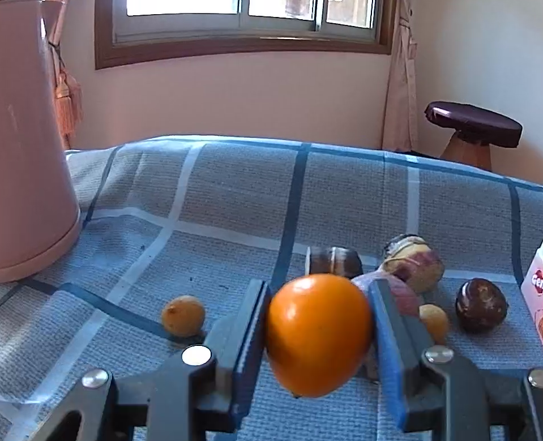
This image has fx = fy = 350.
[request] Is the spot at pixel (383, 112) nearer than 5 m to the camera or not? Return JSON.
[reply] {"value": true}
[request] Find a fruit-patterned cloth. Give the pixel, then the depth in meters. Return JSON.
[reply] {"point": null, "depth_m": null}
